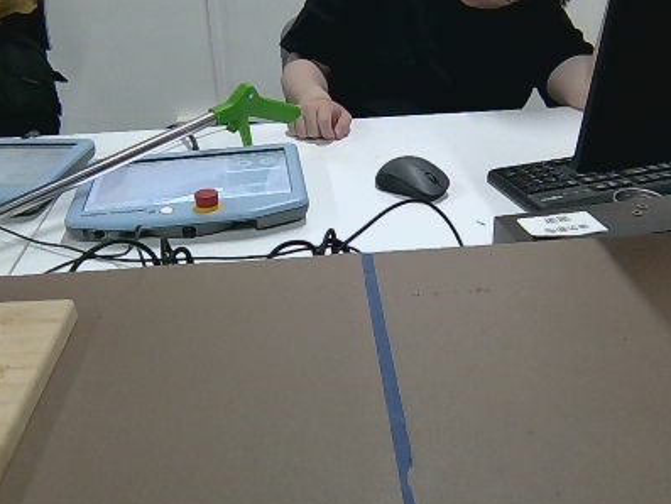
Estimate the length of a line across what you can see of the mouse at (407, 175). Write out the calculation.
Physical size ≈ 9.5 cm
Edges: (381, 168), (448, 186)
Apparent size = sqrt((448 - 381)^2 + (186 - 168)^2) = 69 px
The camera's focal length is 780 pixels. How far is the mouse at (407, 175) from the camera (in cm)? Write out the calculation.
Depth = focal length * physical size / apparent size = 780 * 9.5 / 69 = 107.4 cm
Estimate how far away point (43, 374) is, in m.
0.522
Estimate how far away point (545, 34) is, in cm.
140.5
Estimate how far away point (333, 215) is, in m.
0.999
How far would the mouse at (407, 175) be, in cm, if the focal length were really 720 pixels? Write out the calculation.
Depth = focal length * physical size / apparent size = 720 * 9.5 / 69 = 99.1 cm
